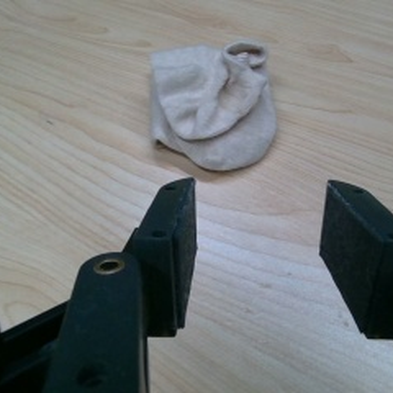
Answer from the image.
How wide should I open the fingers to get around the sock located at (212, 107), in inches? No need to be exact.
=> 3 in
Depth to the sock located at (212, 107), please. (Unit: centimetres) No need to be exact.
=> 22 cm
